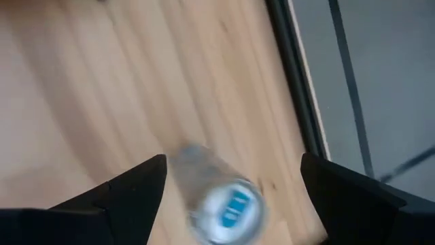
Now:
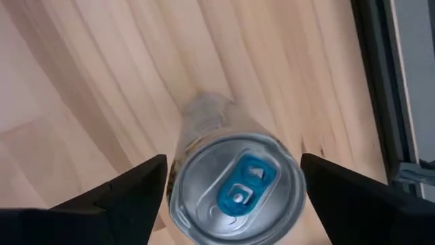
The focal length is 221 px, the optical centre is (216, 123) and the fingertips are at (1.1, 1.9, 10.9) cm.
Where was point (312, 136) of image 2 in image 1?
[266, 172]
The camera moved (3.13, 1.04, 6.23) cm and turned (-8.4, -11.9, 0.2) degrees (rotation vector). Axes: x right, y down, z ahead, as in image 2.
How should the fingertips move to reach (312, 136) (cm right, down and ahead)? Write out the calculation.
Match in image 1: (266, 172)
Lens distortion: small
Corrected for the turn = (266, 172) rotated by (8.4, 11.9, -0.2) degrees = (316, 141)
Disparity in y = 141 - 136 = 5 px, too small to triangulate
Estimated depth: about 23.1 cm
Right of the camera = (x - centre x) * depth / focal length = (312 - 216) * 23.1 / 221 = 10.0 cm
Down from the camera = (y - centre y) * depth / focal length = (136 - 123) * 23.1 / 221 = 1.4 cm
Offset = (right, down, depth) - fingertips = (10.0, 1.4, 23.1) - (1.1, 1.9, 10.9) = (8.9, -0.5, 12.2) cm
Would closing now pinch that exact spot? no
